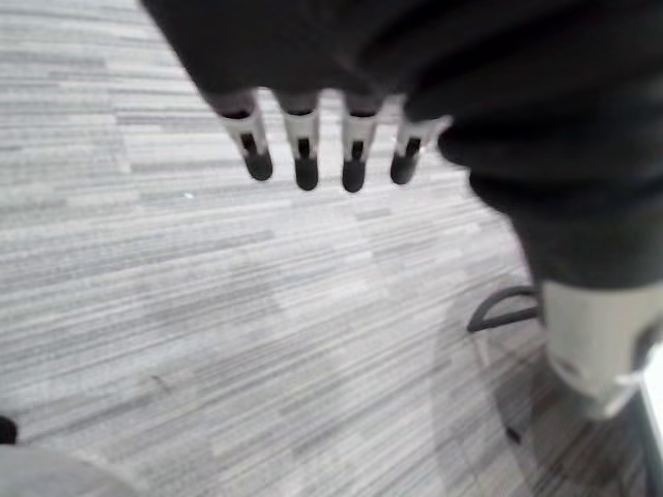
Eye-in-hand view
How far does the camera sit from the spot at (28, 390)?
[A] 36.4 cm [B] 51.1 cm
A
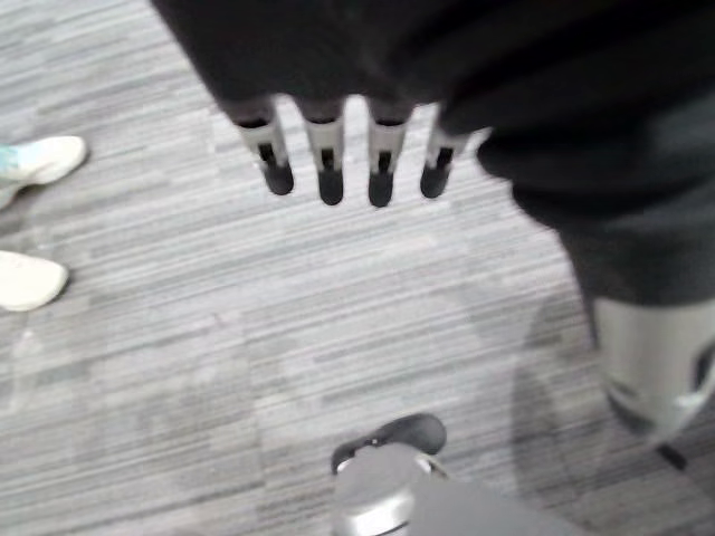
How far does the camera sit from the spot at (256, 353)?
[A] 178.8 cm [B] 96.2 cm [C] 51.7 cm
C
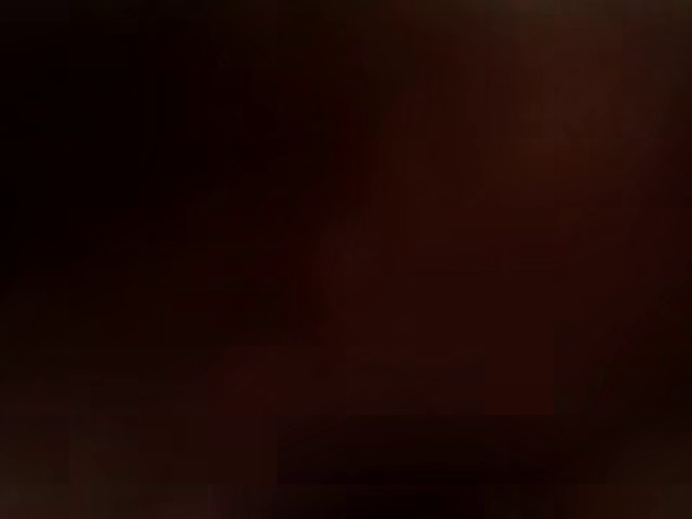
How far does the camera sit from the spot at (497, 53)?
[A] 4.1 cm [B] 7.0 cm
A
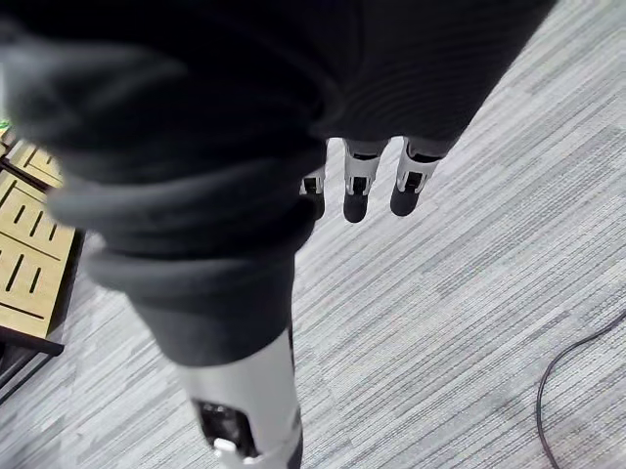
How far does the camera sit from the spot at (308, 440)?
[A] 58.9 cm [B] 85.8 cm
A
